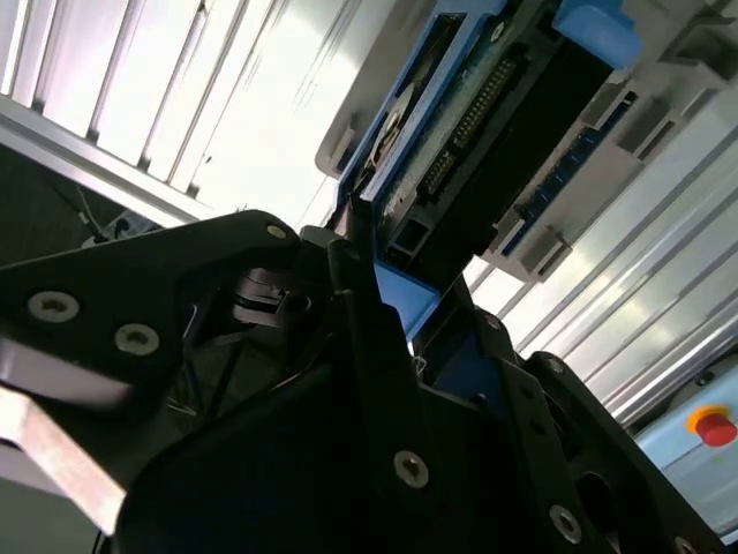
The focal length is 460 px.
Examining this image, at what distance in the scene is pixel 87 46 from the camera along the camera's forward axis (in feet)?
1.01

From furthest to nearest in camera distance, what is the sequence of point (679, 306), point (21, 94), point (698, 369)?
point (698, 369) → point (679, 306) → point (21, 94)

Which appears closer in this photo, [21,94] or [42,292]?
[42,292]

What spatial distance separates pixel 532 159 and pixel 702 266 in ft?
1.21

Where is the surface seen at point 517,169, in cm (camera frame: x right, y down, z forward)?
(3.6, -2.6, 11.1)

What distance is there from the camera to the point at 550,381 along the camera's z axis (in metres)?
0.11

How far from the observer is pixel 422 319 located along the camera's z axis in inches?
5.00

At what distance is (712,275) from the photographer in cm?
38.9

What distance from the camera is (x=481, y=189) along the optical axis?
11.4cm

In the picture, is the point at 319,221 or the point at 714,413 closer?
the point at 319,221

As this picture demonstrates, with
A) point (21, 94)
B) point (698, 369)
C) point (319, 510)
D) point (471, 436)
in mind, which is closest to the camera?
point (319, 510)

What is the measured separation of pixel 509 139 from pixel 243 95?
0.27 m

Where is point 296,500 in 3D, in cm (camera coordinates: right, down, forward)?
(-0.9, 3.0, 6.1)

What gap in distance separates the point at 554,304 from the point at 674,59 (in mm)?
203

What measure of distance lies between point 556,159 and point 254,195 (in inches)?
9.05

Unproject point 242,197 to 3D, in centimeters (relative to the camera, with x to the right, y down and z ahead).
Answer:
(-9.8, -6.1, 36.2)

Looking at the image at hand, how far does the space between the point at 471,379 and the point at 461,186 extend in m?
0.05

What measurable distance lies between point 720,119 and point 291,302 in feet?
1.21

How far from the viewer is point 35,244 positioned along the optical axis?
4.261 feet

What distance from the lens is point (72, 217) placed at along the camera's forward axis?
1.26 m

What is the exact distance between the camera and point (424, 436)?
0.07 meters

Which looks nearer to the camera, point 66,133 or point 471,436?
point 471,436

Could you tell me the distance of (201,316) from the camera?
0.10 meters
